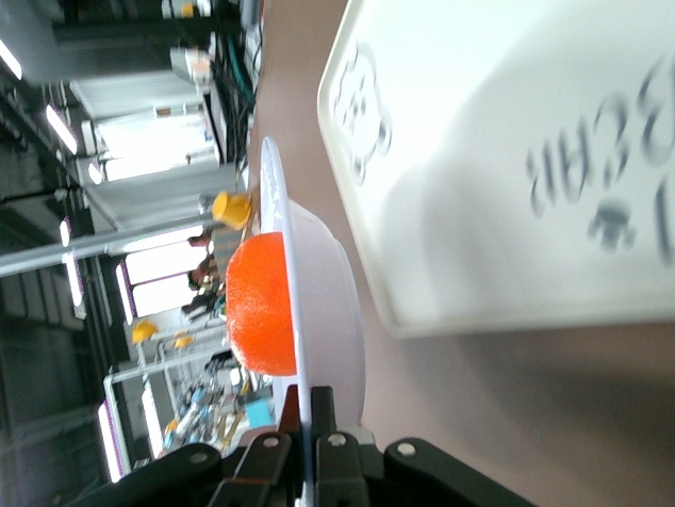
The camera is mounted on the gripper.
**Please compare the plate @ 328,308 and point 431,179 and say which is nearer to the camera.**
The plate @ 328,308

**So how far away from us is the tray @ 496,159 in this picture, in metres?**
0.228 metres

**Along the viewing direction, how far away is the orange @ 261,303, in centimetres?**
17.9 centimetres

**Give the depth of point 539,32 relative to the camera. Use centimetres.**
18.4 centimetres

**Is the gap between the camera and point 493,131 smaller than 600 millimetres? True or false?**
True

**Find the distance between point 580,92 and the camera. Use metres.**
0.172 metres

